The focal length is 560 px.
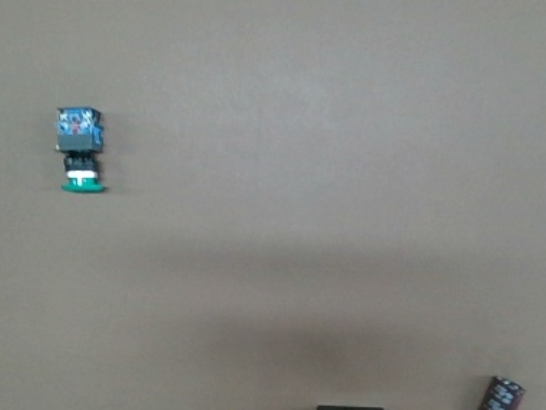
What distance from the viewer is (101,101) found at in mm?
553

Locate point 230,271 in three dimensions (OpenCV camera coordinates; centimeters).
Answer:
(-4.3, 6.8, 55.9)

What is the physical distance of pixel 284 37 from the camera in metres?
0.542

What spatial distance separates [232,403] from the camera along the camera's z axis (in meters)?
0.568

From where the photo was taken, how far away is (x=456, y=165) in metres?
0.544

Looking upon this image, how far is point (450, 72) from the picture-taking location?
0.539 m

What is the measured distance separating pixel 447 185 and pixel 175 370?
33.4cm

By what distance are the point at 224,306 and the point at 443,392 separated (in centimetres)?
24.3

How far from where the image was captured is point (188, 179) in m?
0.555

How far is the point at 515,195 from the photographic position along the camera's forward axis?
21.42 inches

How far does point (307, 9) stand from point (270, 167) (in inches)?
6.09

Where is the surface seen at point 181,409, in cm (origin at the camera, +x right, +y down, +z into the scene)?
(-9.6, 21.3, 57.1)

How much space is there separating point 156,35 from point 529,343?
48.4 cm

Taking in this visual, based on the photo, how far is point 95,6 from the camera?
1.793 ft

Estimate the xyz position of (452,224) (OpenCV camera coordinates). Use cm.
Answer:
(17.9, 2.0, 54.8)

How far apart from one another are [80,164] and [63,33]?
0.130 meters

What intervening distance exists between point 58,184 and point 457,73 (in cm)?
40.9

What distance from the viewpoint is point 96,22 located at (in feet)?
1.797
